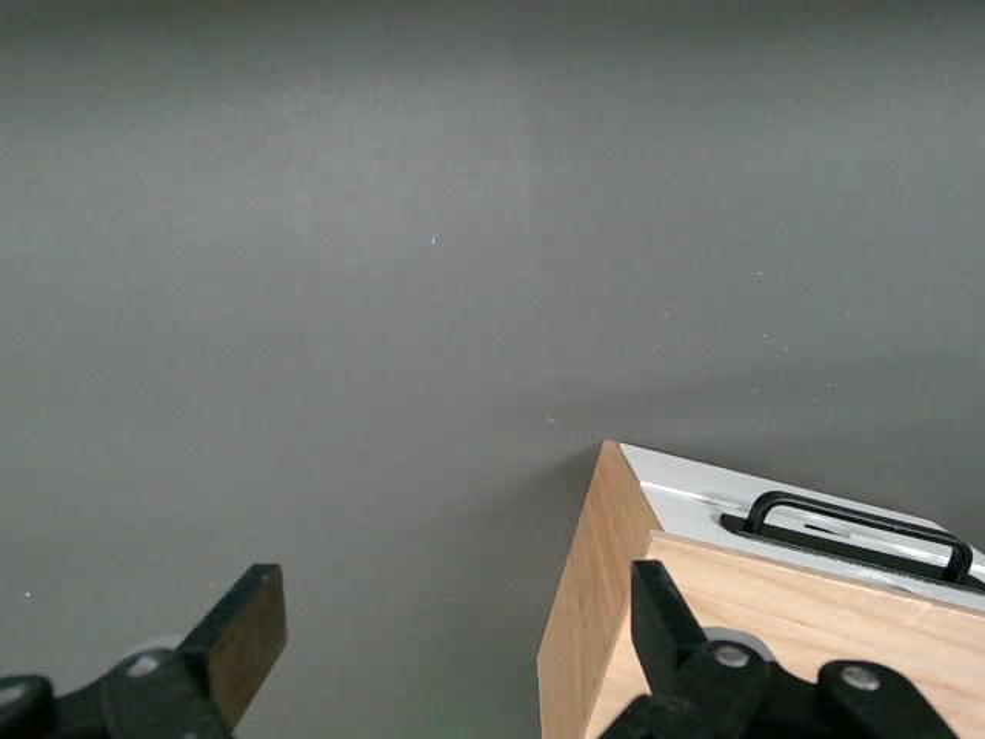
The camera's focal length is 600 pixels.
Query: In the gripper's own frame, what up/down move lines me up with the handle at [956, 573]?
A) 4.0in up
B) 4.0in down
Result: B)
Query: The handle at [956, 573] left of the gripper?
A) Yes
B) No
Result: B)
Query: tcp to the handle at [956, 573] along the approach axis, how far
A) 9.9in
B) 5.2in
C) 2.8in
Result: A)
